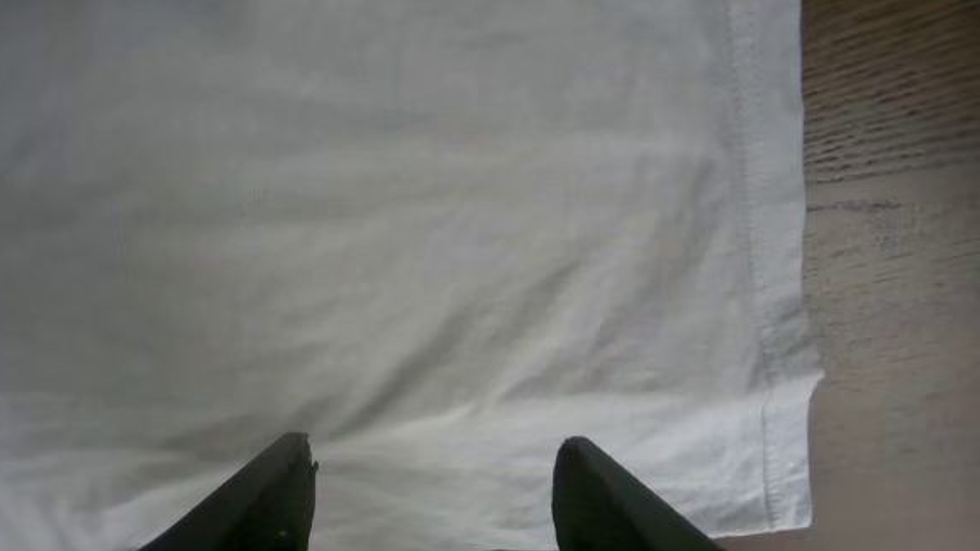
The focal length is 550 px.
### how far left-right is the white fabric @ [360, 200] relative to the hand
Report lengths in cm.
2.9 cm left

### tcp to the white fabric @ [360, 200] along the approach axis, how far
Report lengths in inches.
roughly 5.1 in

